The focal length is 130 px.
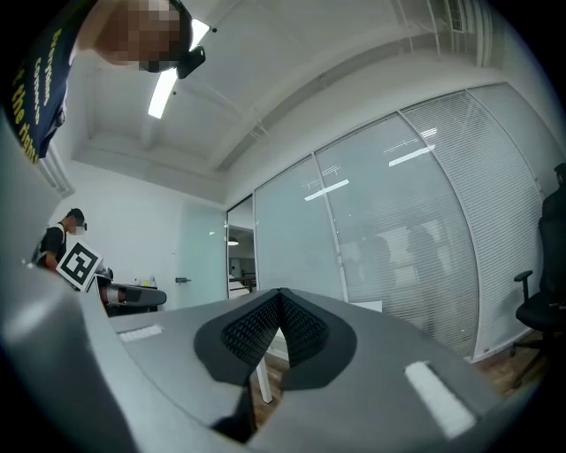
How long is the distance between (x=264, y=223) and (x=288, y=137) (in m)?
1.361

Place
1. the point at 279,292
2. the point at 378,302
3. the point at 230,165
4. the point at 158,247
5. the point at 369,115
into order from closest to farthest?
the point at 279,292
the point at 378,302
the point at 369,115
the point at 158,247
the point at 230,165

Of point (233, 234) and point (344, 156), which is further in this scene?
point (233, 234)

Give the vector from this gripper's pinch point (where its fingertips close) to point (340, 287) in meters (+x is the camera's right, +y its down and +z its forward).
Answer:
(0.522, 0.516, 0.945)

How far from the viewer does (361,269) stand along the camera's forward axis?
971 millimetres

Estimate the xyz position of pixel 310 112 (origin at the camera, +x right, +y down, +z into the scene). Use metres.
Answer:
(0.443, -1.657, 1.644)

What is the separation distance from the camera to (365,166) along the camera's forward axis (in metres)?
1.079

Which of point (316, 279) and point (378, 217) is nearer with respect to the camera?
point (378, 217)

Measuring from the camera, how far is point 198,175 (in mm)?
2484

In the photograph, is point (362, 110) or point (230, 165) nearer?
point (362, 110)

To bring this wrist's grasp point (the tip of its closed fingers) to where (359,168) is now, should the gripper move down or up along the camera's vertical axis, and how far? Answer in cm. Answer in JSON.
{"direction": "up", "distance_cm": 57.6}

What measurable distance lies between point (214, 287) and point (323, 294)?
6.018ft

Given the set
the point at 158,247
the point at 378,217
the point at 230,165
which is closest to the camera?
the point at 378,217

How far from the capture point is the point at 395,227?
2.801 feet

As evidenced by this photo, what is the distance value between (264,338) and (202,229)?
2518mm

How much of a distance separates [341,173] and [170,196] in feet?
8.408

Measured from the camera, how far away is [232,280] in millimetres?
2358

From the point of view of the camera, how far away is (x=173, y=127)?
1.762 metres

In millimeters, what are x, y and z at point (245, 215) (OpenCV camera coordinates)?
(-742, -162, 2704)

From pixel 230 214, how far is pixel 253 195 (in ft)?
2.996

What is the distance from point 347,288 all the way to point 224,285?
2.052 m

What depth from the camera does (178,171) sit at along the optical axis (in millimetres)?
2149

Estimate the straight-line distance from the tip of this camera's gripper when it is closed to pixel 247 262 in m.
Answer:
2.757

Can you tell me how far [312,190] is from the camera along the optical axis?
1429 millimetres

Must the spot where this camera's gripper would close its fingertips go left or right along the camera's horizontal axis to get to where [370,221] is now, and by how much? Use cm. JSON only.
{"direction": "right", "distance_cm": 74.8}

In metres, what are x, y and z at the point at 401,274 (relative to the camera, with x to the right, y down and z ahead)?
(0.900, 0.384, 0.759)

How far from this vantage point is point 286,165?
173.4cm
